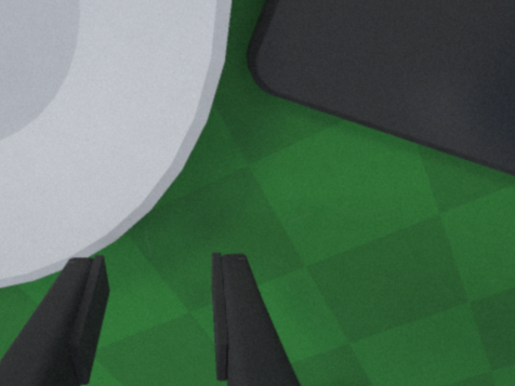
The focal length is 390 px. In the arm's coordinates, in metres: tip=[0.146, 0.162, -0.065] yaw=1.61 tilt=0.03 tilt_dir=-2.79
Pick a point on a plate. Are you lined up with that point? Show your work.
Plate: pixel (27, 71)
Spot straight below the gripper: (168, 197)
Offset right in the image ≈ -0.035 m
Offset up in the image ≈ 0.044 m
Image right, in the arm's axes = (cos(yaw), sin(yaw)) = (cos(1.61), sin(1.61)) = (-0.039, 0.999)
Image up, in the arm's axes = (-sin(yaw), cos(yaw)) = (-0.999, -0.039)
Move = offset right · image right + offset up · image up = -0.035 · (-0.039, 0.999) + 0.044 · (-0.999, -0.039) = (-0.043, -0.037) m
New position = tip + move = (0.146, 0.162) + (-0.043, -0.037) = (0.103, 0.125) m
Length of the move = √((-0.043)² + (-0.037)²) = 0.057 m
Lined up (within 0.02 m)? 0.057 ≥ 0.02, so no
